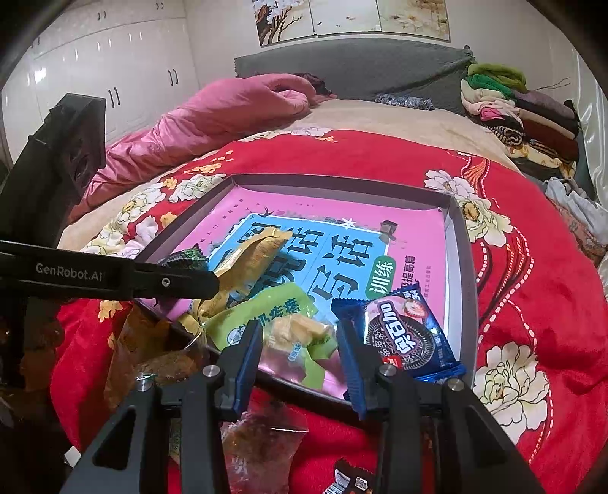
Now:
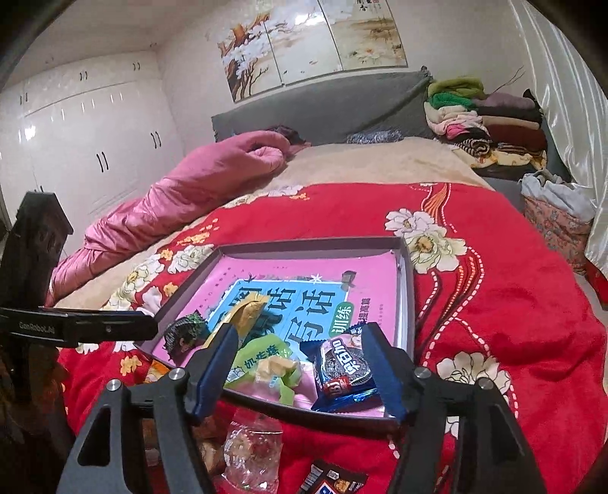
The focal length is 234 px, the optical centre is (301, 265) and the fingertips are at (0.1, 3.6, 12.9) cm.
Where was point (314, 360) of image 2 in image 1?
[351, 327]
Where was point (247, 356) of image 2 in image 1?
[257, 311]
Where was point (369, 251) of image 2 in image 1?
[413, 204]
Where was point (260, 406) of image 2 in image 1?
[274, 385]
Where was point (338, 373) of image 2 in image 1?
[387, 350]
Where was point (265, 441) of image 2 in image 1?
[279, 439]
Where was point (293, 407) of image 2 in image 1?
[322, 394]
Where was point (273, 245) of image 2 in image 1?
[297, 179]
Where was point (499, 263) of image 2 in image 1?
[543, 252]
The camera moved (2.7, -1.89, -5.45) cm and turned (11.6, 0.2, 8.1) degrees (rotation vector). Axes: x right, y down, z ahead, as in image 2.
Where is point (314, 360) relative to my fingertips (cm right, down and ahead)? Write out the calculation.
Same point in image 1: (351, 327)
Lens distortion: small
Without the rotation = (351, 327) rotated by (-11.6, -0.2, -8.1) degrees = (366, 373)
Parallax in x = 366 - 314 = 52 px
Pixels from centre = 366 - 301 = 65 px
Depth = (focal length × move right - pixels from centre × move ahead) / parallax = (234 × 2.7 - 65 × (-5.45)) / 52 = (631.8 - (-354.25)) / 52 = 986.05 / 52 = 19.0 cm
Right of the camera ≈ 1.1 cm
Down from the camera ≈ 8.2 cm
Offset = (right, down, depth) - fingertips = (1.1, 8.2, 19.0) - (0.1, 3.6, 12.9) = (1.0, 4.6, 6.1) cm
Between the fingers? no
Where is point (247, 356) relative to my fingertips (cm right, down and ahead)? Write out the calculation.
Same point in image 1: (257, 311)
Lens distortion: too large to triangulate
Depth by eye ≈ 20.4 cm
Right of the camera ≈ -5.1 cm
Down from the camera ≈ 8.5 cm
Offset = (right, down, depth) - fingertips = (-5.1, 8.5, 20.4) - (0.1, 3.6, 12.9) = (-5.2, 4.9, 7.5) cm
Between the fingers? no
